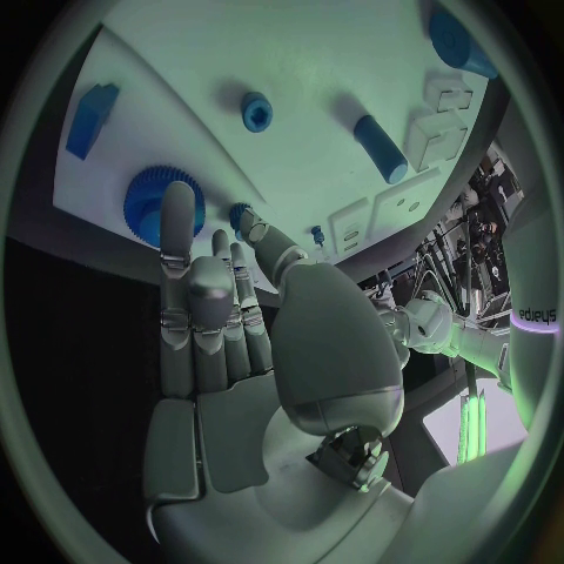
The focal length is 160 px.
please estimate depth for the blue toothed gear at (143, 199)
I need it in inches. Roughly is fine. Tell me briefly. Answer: The distance from the camera to the blue toothed gear at (143, 199) is 3in.
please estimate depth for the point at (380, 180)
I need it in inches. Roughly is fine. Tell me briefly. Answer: The distance from the camera to the point at (380, 180) is 6in.
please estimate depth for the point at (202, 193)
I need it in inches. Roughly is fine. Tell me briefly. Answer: The distance from the camera to the point at (202, 193) is 4in.
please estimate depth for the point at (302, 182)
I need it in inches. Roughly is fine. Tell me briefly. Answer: The distance from the camera to the point at (302, 182) is 4in.
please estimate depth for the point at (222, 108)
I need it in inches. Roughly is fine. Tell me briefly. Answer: The distance from the camera to the point at (222, 108) is 2in.
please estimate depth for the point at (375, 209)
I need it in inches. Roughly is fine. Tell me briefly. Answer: The distance from the camera to the point at (375, 209) is 7in.
